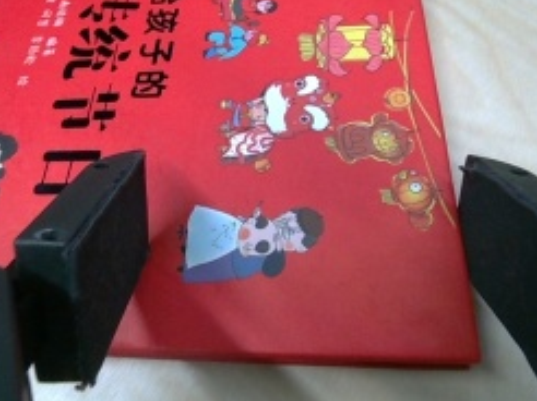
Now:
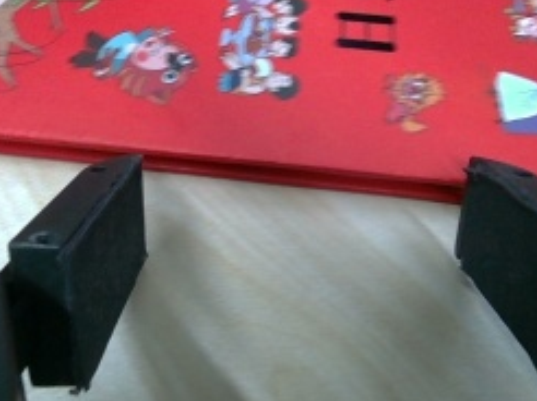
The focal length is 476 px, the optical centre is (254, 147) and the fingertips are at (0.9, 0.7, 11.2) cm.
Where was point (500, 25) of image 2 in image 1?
[211, 146]
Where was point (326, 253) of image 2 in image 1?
out of view
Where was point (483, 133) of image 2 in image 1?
[160, 286]
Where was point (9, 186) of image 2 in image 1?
out of view
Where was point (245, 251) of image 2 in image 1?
out of view
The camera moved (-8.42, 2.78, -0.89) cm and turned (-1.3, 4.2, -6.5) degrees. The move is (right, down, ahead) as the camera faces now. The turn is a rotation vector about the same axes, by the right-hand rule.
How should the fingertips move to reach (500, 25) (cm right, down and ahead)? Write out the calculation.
In image 1: (211, 146)
Lens distortion: small
With the camera's turn undone = (211, 146) rotated by (1.3, -4.2, 6.5) degrees = (177, 128)
Shift in x = 177 - 500 = -323 px
Pixels from centre = 177 - 254 = -77 px
Depth = (focal length · move right - pixels from centre · move ahead) / shift = (476 · (-8.42) - (-77) · (-0.89)) / (-323) = (-4007.92 - 68.53) / (-323) = -4076.45 / (-323) = 12.6 cm
Right of the camera = (x - centre x) · depth / focal length = (500 - 254) · 12.6 / 476 = 6.5 cm
Down from the camera = (y - centre y) · depth / focal length = (25 - 147) · 12.6 / 476 = -3.2 cm
Offset = (right, down, depth) - fingertips = (6.5, -3.2, 12.6) - (0.9, 0.7, 11.2) = (5.6, -3.9, 1.4) cm
Between the fingers? no
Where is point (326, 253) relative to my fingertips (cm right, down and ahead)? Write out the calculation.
In image 1: out of view, so can't triangulate
Depth by eye ≈ 10.7 cm
Right of the camera = (x - centre x) · depth / focal length = (326 - 254) · 10.7 / 476 = 1.6 cm
Down from the camera = (y - centre y) · depth / focal length = (253 - 147) · 10.7 / 476 = 2.4 cm
Offset = (right, down, depth) - fingertips = (1.6, 2.4, 10.7) - (0.9, 0.7, 11.2) = (0.7, 1.7, -0.5) cm
Between the fingers? maybe
